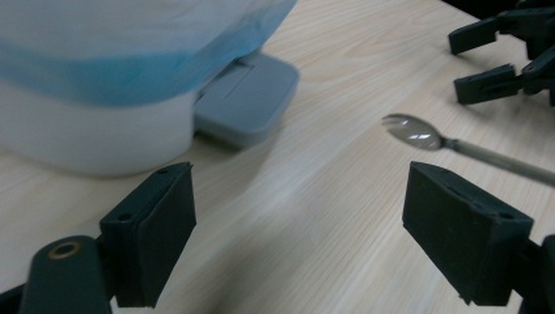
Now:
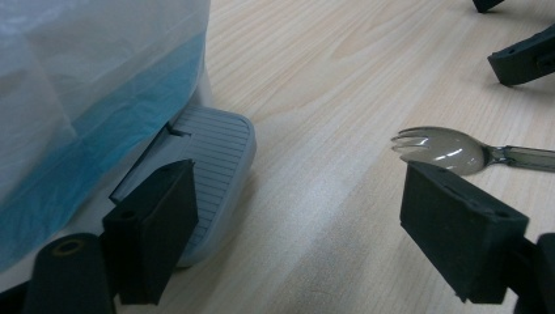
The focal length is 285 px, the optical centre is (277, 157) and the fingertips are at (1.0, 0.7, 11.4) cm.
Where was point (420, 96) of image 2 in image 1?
[405, 97]
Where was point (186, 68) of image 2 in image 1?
[280, 17]
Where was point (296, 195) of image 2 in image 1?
[311, 137]
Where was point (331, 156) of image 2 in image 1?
[340, 118]
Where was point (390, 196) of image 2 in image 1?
[377, 151]
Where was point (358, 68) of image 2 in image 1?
[363, 67]
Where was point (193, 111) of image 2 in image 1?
[257, 55]
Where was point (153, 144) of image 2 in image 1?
[227, 68]
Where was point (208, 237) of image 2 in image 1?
[264, 127]
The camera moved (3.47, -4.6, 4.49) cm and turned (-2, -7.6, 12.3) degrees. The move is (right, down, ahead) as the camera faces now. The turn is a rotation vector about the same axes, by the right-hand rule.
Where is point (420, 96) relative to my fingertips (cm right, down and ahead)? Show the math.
Match in image 1: (405, 97)
Lens distortion: small
With the camera's turn undone = (405, 97) rotated by (2, 7.6, -12.3) degrees = (436, 50)
Disparity in y = 50 - 96 = -46 px
Pixels from centre = 50 - 157 = -107 px
Depth = (focal length * move down - pixels from centre * move ahead) / disparity = (285 * (-4.6) - (-107) * 4.49) / (-46) = (-1311 - (-480.43)) / (-46) = -830.57 / (-46) = 18.1 cm
Right of the camera = (x - centre x) * depth / focal length = (420 - 277) * 18.1 / 285 = 9.1 cm
Down from the camera = (y - centre y) * depth / focal length = (96 - 157) * 18.1 / 285 = -3.9 cm
From the fingertips = (right, down, depth) - fingertips = (9.1, -3.9, 18.1) - (1.0, 0.7, 11.4) = (8.1, -4.6, 6.7) cm
Is that point where the fingertips would close? no
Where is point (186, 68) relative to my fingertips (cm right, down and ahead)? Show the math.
Match in image 1: (280, 17)
Lens distortion: small
With the camera's turn undone = (280, 17) rotated by (2, 7.6, -12.3) degrees = (286, 3)
Disparity in x = 286 - 186 = 100 px
Pixels from centre = 286 - 277 = 9 px
Depth = (focal length * move right - pixels from centre * move ahead) / disparity = (285 * 3.47 - 9 * 4.49) / 100 = (988.95 - 40.41) / 100 = 948.54 / 100 = 9.5 cm
Right of the camera = (x - centre x) * depth / focal length = (186 - 277) * 9.5 / 285 = -3.0 cm
Down from the camera = (y - centre y) * depth / focal length = (68 - 157) * 9.5 / 285 = -3.0 cm
From the fingertips = (right, down, depth) - fingertips = (-3.0, -3.0, 9.5) - (1.0, 0.7, 11.4) = (-4.0, -3.7, -1.9) cm
Is that point where the fingertips would close? no
